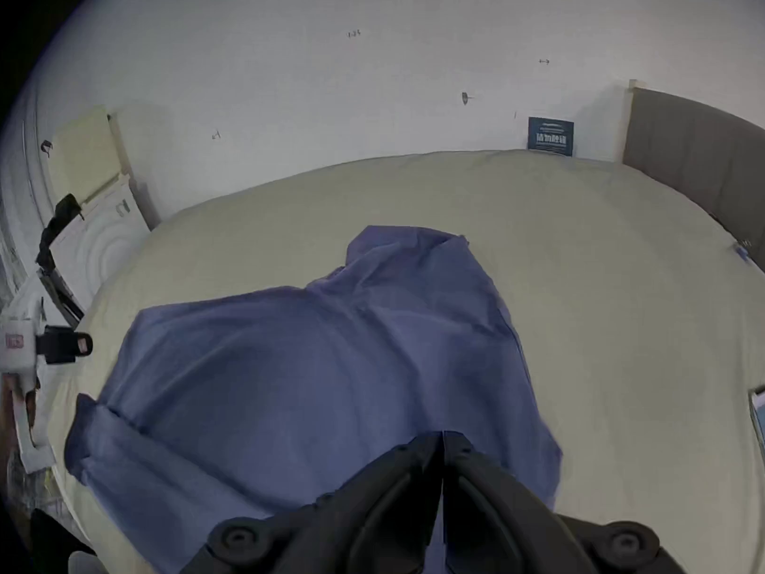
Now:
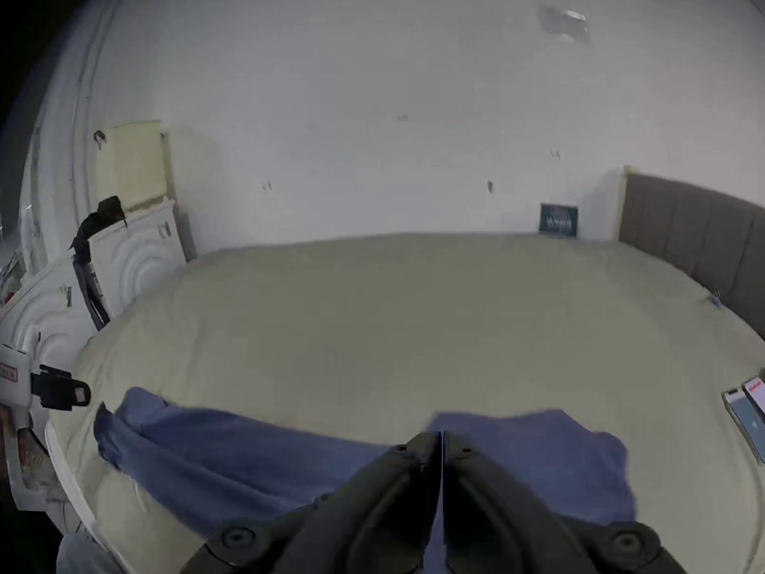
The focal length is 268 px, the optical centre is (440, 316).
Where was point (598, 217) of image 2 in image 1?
[598, 134]
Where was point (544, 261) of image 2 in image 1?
[527, 182]
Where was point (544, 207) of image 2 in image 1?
[532, 121]
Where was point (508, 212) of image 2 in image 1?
[489, 128]
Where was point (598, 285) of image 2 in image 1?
[596, 215]
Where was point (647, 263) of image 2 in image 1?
[658, 192]
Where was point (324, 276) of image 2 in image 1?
[261, 224]
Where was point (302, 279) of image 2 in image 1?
[238, 232]
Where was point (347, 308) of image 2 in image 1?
[268, 264]
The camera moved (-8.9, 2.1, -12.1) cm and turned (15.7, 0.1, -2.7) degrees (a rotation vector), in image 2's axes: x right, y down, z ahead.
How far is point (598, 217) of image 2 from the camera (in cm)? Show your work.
In image 1: (598, 134)
Lens distortion: too large to triangulate
Depth by eye: about 99.9 cm
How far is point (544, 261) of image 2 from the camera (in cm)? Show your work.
In image 1: (527, 182)
Lens distortion: too large to triangulate
Depth by eye: about 69.6 cm
